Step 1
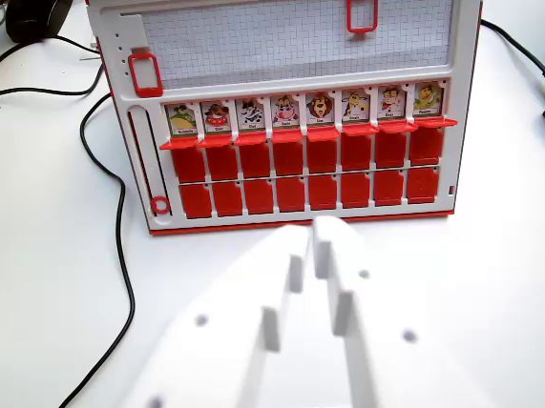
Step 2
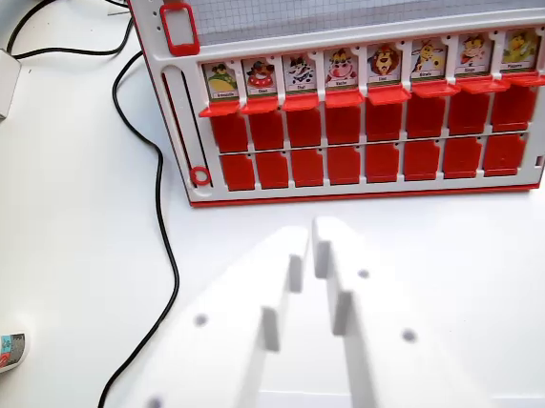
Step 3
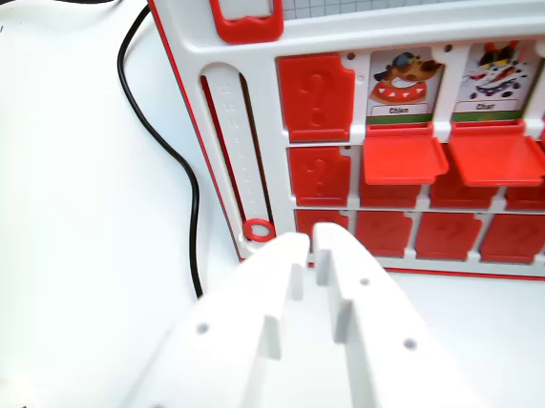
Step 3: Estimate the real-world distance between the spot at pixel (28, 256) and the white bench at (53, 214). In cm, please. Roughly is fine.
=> 4
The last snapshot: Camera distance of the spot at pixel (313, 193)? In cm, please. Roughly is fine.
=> 16
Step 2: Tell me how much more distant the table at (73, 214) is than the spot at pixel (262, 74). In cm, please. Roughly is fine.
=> 9
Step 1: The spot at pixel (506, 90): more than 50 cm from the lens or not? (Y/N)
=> N
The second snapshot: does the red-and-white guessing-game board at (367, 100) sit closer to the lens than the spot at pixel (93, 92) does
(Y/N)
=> Y
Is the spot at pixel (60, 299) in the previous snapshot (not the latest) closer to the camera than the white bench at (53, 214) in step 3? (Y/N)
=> N
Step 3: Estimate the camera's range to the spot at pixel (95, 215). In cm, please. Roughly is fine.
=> 24
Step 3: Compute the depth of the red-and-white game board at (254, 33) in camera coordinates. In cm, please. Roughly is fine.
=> 11
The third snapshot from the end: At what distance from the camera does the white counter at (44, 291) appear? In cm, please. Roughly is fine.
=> 33
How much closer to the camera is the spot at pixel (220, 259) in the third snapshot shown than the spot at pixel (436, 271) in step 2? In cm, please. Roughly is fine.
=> 5
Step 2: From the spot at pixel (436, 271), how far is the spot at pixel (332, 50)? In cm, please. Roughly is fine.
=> 20
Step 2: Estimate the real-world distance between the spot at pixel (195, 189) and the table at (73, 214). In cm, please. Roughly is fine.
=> 14
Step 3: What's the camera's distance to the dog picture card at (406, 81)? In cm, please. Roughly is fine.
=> 12
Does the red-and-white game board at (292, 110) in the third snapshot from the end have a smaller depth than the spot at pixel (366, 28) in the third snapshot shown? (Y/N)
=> N
